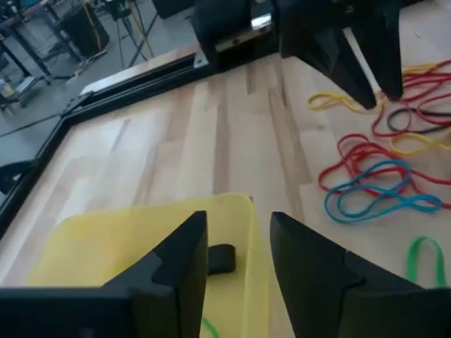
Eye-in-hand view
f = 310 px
[INFO] the yellow bin at 100,240 along-axis offset from the gripper tips (mm): 147
[INFO] the yellow bin at 100,240 horizontal side vs hand: left
[INFO] EE vertical move in image to aim at the yellow bin at 100,240: down
